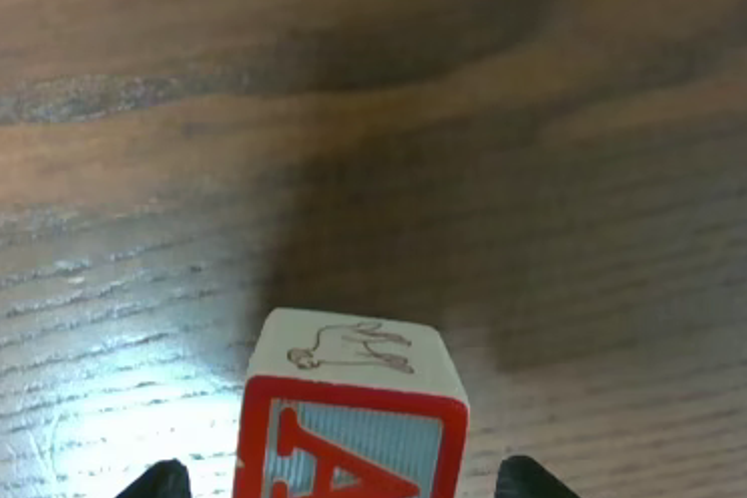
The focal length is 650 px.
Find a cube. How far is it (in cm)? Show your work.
Position in the image: (352, 422)
Endpoints: (238, 431), (461, 463)
Span in the image = √((461 − 238)² + (463 − 431)²) = 225 px
True span ≈ 2.9 cm
Distance from the camera = focal length × true span / span in the image = 650 × 2.9 / 225 = 8.4 cm
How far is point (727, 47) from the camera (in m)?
0.10
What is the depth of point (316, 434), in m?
0.08
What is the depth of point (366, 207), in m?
0.11
